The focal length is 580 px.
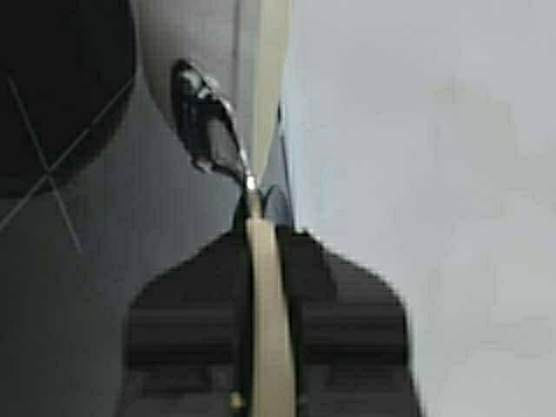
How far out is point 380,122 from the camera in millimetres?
670

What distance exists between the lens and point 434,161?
2.266ft

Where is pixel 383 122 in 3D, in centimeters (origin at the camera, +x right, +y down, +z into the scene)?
(12.0, -11.8, 66.9)

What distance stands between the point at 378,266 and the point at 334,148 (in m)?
0.187

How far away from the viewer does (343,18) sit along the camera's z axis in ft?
1.975

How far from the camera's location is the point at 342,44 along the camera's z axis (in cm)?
62.0

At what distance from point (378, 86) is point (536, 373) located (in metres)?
0.525

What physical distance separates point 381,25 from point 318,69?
0.082 m

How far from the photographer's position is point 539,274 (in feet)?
2.486

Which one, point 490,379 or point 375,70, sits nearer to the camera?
point 375,70

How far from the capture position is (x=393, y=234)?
760 mm

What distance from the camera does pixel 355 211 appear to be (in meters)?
0.747

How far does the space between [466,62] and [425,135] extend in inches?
3.66

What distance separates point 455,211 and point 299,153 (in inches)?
8.29

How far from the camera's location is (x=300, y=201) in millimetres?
747

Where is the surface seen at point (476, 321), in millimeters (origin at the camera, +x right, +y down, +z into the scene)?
(280, 139, 824)

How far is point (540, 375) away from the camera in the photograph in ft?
2.873

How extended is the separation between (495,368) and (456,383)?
0.063 m

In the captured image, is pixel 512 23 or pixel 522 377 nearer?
pixel 512 23

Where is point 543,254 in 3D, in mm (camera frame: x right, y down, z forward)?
(335, 37, 735)
